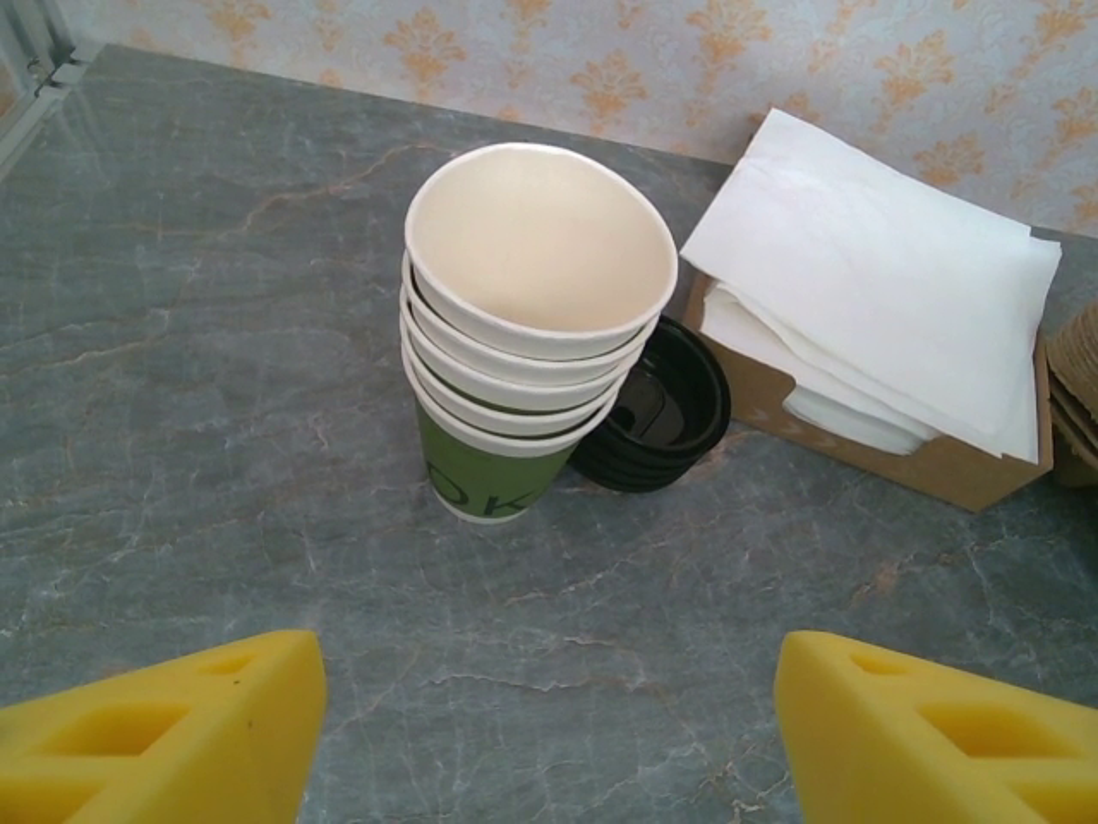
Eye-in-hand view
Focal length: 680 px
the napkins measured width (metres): 0.22
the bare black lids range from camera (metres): 0.36
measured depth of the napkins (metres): 0.40
